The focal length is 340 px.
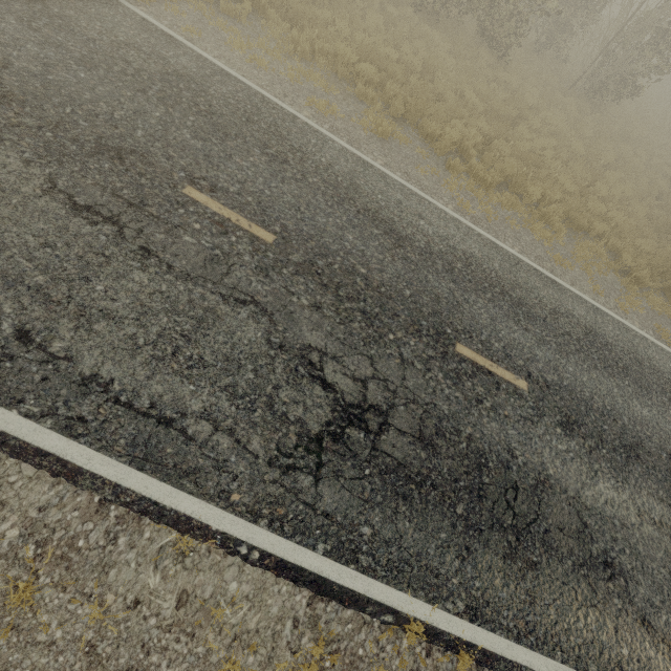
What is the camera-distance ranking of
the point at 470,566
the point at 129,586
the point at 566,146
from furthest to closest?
the point at 566,146 > the point at 470,566 > the point at 129,586

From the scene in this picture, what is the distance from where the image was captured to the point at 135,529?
3309 millimetres

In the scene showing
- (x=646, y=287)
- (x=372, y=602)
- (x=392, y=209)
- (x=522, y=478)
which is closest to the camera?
(x=372, y=602)

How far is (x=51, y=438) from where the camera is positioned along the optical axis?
10.8 feet

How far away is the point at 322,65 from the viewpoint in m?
8.73

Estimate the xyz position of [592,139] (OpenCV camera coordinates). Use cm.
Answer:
(1038, -789, 1353)

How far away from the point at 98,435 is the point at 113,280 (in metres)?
1.85

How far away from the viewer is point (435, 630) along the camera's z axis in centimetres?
380

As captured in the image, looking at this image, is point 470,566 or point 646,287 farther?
point 646,287

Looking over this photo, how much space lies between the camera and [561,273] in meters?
8.62

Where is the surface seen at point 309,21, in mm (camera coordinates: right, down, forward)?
(-719, -8789, 9391)

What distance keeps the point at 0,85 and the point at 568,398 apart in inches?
402

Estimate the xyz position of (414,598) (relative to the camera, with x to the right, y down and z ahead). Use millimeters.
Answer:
(906, 3006, 3840)

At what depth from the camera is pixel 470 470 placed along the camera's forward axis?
4750mm

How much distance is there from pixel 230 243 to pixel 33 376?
2790 millimetres

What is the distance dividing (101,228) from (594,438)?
840cm

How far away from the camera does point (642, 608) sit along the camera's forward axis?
4805 millimetres

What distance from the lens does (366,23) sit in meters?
10.5

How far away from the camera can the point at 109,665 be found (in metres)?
2.89

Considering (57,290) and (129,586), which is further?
(57,290)

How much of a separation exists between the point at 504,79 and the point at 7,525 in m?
18.2

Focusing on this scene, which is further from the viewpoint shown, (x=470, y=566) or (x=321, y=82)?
(x=321, y=82)

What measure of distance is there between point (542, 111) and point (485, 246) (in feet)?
31.0
